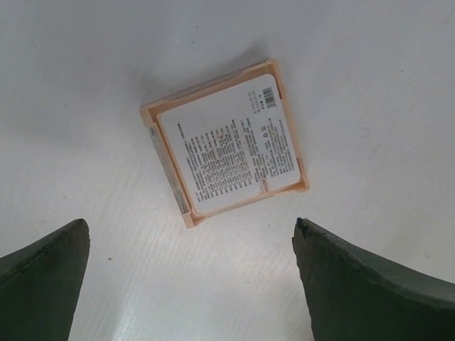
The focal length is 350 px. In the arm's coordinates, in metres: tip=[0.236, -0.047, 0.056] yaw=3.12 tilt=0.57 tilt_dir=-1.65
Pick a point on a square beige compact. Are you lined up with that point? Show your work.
Square beige compact: at (221, 125)
Going straight down, the gripper lands at: (188, 191)
Error right in the image ≈ 0.018 m
Error up in the image ≈ 0.037 m
Image right, in the arm's axes = (cos(yaw), sin(yaw)) = (cos(3.12), sin(3.12)) = (-1.000, 0.022)
Image up, in the arm's axes = (-sin(yaw), cos(yaw)) = (-0.022, -1.000)
Move = error right × image right + error up × image up = 0.018 × (-1.000, 0.022) + 0.037 × (-0.022, -1.000) = (-0.019, -0.037) m
Target = tip + move = (0.236, -0.047) + (-0.019, -0.037) = (0.217, -0.084) m
Length of the move = √((-0.019)² + (-0.037)²) = 0.042 m
Lined up (within 0.02 m)? 0.042 ≥ 0.02, so no
